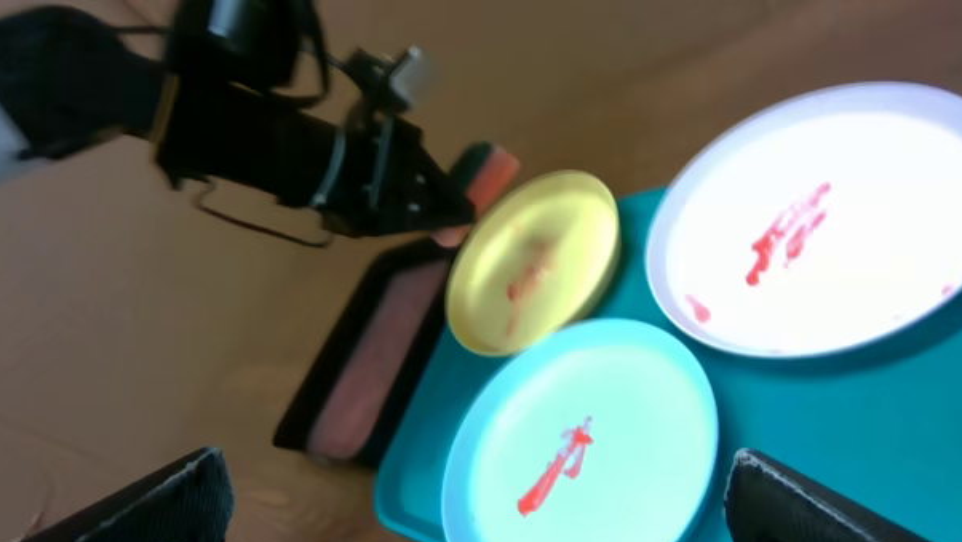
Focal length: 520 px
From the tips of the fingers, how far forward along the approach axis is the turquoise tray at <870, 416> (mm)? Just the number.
120
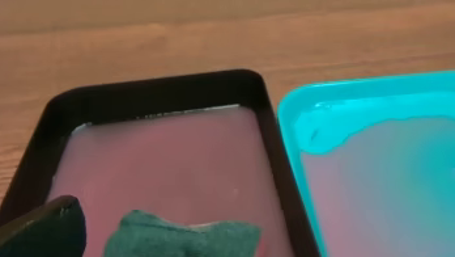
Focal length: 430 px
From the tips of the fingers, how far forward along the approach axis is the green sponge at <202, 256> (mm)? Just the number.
103
